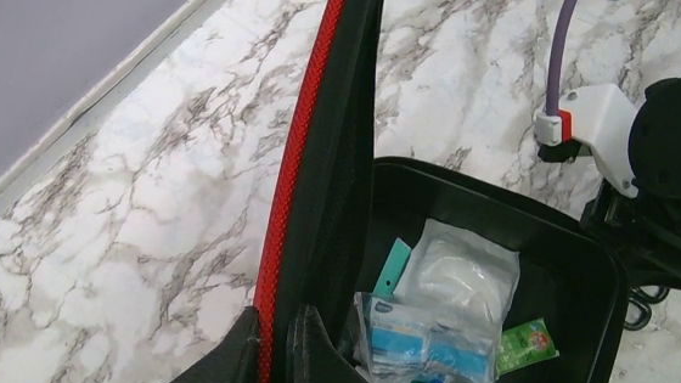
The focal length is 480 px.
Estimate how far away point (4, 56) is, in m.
0.443
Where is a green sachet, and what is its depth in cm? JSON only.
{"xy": [525, 344], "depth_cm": 39.1}
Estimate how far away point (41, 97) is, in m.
0.502
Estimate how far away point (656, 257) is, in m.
0.331
